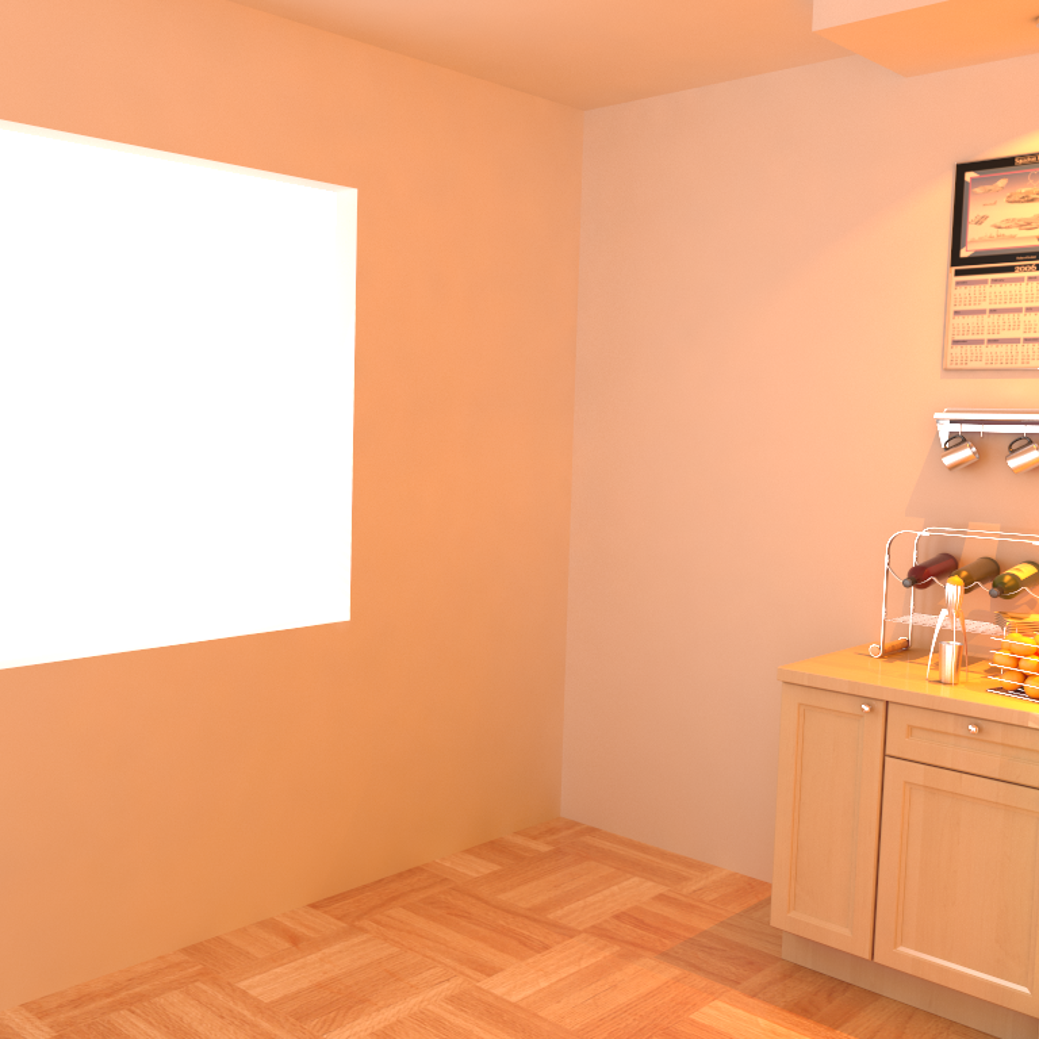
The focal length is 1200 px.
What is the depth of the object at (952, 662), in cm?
317.8
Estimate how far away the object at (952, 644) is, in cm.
318.1
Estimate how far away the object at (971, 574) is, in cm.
339.8
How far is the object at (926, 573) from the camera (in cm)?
348.2
